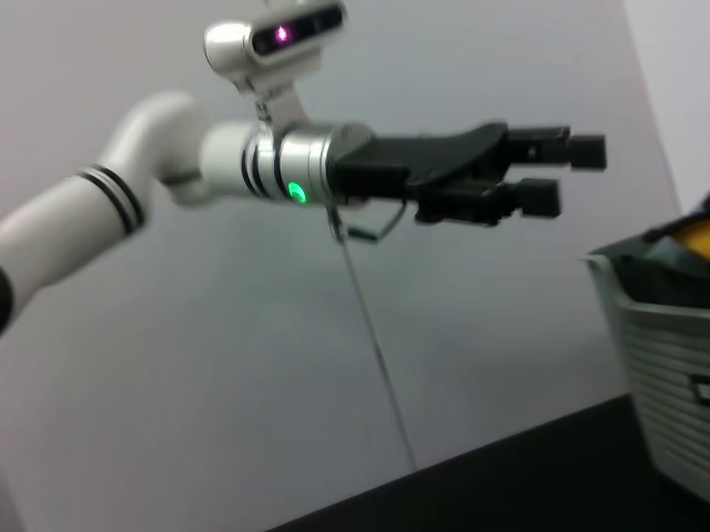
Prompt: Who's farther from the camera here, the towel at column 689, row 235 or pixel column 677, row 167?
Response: pixel column 677, row 167

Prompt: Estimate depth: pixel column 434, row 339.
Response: 73.9 cm

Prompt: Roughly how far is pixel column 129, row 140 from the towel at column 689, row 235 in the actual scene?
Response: 42.2 cm

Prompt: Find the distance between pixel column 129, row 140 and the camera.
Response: 49.8 cm

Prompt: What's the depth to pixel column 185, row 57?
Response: 71.0 cm

